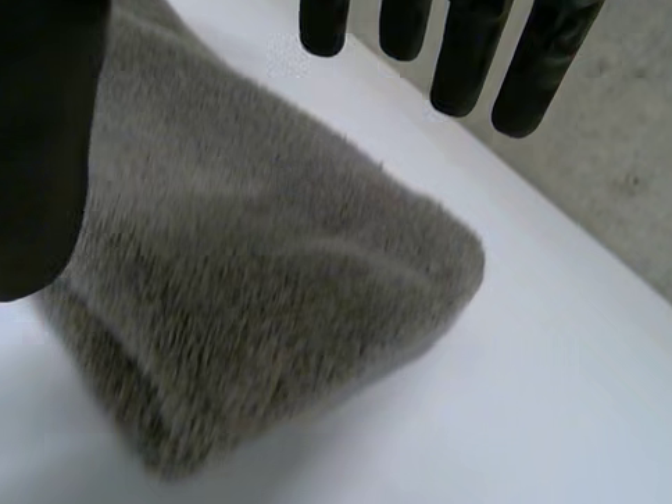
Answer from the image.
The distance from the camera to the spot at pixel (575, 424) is 0.304 metres.
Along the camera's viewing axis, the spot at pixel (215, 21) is 0.542 metres out.
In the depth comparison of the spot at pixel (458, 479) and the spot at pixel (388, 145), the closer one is the spot at pixel (458, 479).
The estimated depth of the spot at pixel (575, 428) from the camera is 0.300 metres.
